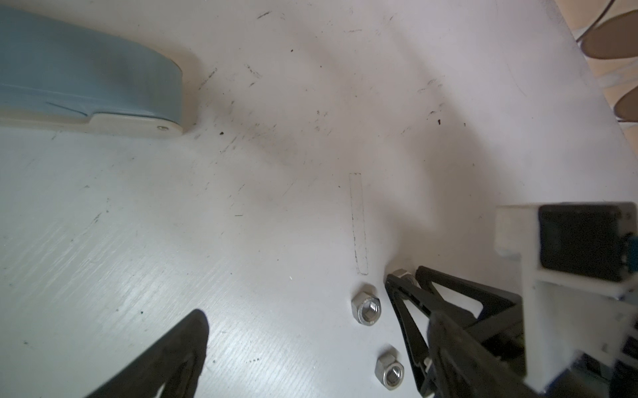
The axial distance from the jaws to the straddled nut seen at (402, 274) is 10.2 cm.
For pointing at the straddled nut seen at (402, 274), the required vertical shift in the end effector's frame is down.
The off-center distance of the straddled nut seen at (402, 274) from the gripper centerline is 8.4 cm to the right.
